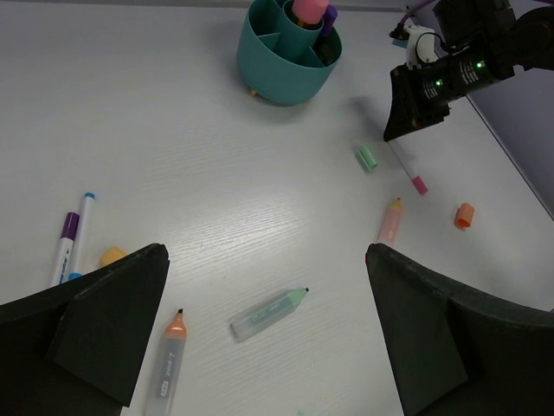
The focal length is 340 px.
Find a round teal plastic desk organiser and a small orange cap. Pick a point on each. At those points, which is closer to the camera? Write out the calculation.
Round teal plastic desk organiser: at (286, 61), depth ≈ 44.8 cm
Small orange cap: at (464, 216), depth ≈ 55.9 cm
Compare the depths: 44.8 < 55.9
Closer to the camera: round teal plastic desk organiser
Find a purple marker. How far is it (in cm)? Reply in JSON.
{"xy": [61, 269], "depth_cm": 33.5}
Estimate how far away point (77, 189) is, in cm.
37.7
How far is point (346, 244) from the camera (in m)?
0.471
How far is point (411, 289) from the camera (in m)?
0.102
